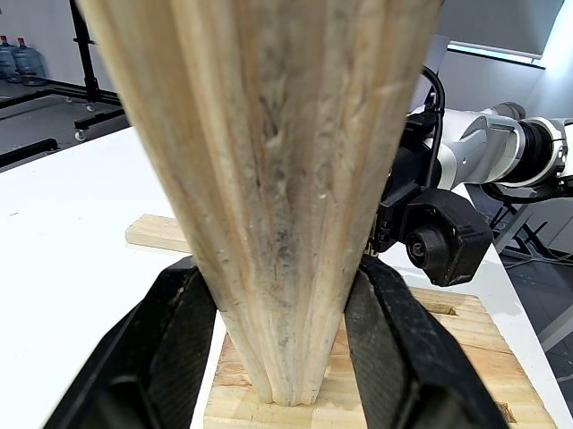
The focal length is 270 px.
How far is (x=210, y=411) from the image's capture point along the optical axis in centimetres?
14.9

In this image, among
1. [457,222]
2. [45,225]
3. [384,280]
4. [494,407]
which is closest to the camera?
[494,407]

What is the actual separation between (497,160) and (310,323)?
267 mm

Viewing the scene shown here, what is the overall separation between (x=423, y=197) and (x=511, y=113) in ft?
0.737

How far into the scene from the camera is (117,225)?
1.027 ft

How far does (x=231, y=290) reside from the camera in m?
0.075

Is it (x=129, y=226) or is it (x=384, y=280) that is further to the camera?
(x=129, y=226)

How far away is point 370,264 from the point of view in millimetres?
75

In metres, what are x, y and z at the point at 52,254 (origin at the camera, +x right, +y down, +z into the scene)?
(-0.231, 0.020, 0.268)

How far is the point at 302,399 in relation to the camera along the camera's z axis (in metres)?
0.141

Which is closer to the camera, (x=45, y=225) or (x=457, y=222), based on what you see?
(x=457, y=222)

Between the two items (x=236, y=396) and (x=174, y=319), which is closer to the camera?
(x=174, y=319)

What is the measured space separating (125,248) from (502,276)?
46.4 centimetres

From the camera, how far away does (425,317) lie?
0.060 meters

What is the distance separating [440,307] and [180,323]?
9.68 inches

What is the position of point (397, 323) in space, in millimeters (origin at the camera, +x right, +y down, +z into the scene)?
(24, 19, 58)

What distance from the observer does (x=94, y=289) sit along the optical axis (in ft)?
0.811

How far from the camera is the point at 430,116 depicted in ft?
0.658

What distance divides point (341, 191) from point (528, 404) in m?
0.241

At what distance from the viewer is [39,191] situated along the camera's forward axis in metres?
0.336

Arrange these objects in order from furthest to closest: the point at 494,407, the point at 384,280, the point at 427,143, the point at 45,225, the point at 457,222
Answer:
1. the point at 45,225
2. the point at 427,143
3. the point at 457,222
4. the point at 384,280
5. the point at 494,407

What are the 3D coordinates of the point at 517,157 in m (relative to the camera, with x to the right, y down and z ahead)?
(0.212, -0.070, 0.249)
